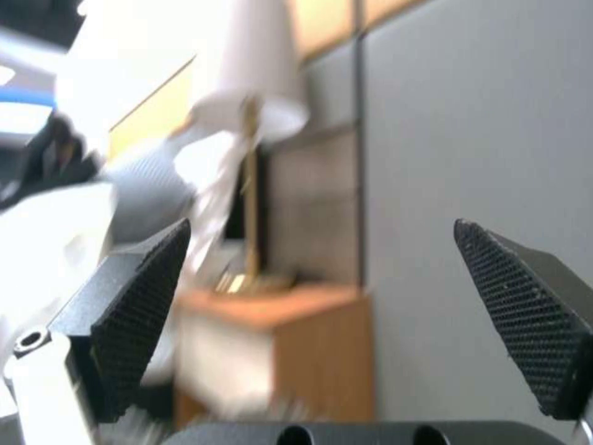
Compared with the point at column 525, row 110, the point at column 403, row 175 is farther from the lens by 6.3 inches.
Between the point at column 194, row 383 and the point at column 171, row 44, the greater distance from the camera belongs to the point at column 171, row 44.
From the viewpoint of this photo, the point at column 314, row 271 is 33.8 inches away.
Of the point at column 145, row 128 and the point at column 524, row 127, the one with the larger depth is the point at column 145, row 128.
